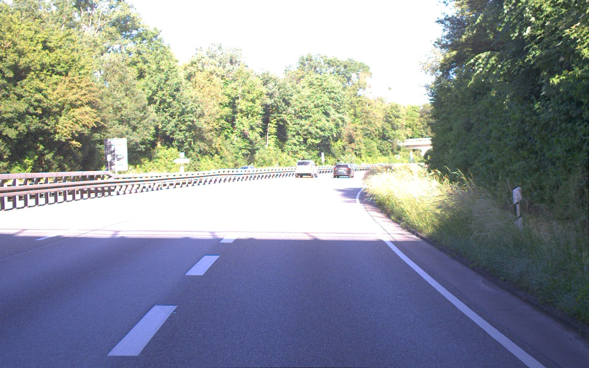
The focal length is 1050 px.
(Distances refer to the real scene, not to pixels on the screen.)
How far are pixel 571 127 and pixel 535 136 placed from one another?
4.73m

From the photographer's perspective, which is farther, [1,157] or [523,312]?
[1,157]

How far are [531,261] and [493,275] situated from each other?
4.72 feet

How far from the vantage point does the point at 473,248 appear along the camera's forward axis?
54.6 ft

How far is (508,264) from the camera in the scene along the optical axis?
13.6 meters

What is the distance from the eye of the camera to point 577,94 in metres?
23.0

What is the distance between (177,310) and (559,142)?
55.7 feet

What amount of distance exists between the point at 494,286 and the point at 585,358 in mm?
4995

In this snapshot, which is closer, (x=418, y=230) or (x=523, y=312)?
(x=523, y=312)

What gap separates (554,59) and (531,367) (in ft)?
55.2

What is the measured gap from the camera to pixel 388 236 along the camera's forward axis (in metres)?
22.3

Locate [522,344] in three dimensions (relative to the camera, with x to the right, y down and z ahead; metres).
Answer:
(2.01, 1.43, 9.19)

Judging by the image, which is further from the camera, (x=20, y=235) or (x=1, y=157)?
(x=1, y=157)

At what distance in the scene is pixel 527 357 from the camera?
334 inches

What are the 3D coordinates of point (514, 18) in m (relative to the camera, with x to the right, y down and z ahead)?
(5.51, -3.99, 26.05)

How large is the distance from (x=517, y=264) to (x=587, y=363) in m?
4.97

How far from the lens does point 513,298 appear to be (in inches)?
479

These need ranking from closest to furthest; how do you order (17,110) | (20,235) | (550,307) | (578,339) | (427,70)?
(578,339)
(550,307)
(20,235)
(427,70)
(17,110)

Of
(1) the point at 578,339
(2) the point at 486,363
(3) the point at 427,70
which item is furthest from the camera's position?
(3) the point at 427,70

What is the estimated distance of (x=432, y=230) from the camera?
2227 centimetres

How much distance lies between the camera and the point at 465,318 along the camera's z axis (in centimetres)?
1062

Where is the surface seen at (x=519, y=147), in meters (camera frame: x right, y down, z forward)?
(6.22, -0.89, 28.82)

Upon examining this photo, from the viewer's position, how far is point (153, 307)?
11212 mm
